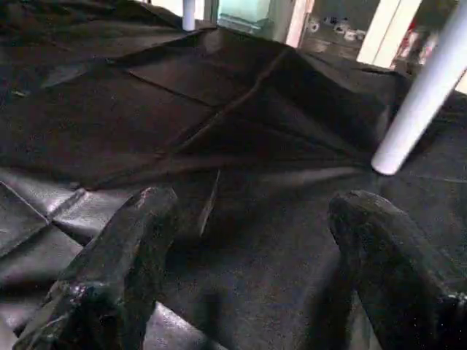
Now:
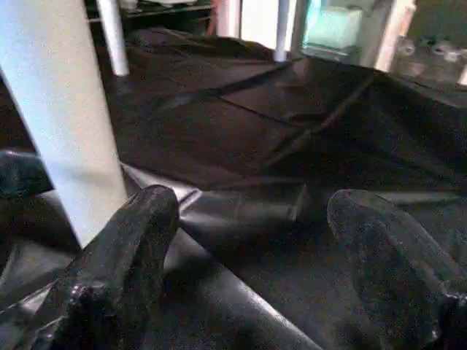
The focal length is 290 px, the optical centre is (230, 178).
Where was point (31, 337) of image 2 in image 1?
on the gripper
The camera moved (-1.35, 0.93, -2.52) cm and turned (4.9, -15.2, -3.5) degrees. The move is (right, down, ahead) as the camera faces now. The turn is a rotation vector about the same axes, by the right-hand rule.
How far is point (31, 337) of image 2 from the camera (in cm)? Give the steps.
In image 1: it moves with the camera, so can't triangulate
Depth ≈ 5.1 cm
